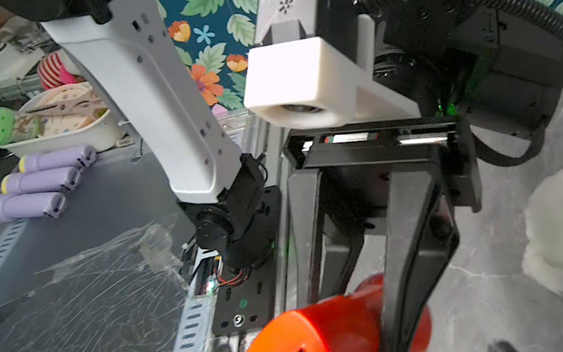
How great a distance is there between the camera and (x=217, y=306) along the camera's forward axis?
0.511 m

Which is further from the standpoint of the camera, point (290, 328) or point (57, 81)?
point (57, 81)

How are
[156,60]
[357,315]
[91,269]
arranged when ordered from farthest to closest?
[91,269], [156,60], [357,315]

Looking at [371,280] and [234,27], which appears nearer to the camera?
[371,280]

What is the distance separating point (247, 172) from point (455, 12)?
0.327 metres

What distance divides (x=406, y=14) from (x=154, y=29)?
223mm

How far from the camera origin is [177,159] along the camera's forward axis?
1.299 ft

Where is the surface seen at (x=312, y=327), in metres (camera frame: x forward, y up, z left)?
(0.129, -0.045, -0.011)

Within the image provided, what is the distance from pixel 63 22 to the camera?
0.296m

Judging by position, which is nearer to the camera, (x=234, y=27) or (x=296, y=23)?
(x=296, y=23)

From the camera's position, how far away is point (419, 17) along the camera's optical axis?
181 mm

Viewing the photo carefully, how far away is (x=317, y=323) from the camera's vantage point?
13.2 cm

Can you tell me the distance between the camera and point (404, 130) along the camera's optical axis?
0.595 feet

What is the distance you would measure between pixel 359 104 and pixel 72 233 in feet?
2.219

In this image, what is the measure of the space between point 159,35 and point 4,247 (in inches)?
23.05

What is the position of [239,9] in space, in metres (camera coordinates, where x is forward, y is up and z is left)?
(0.633, 0.252, 0.063)

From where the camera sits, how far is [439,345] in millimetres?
388

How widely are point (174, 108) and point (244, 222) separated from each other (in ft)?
0.527

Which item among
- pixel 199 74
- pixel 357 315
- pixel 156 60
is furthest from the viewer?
pixel 199 74

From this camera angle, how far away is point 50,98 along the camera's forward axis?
3.074 ft

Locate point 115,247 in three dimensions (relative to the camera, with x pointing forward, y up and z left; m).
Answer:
(0.657, -0.098, 0.242)

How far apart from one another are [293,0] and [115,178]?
71.5cm

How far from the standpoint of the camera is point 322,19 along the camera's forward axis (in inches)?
5.00
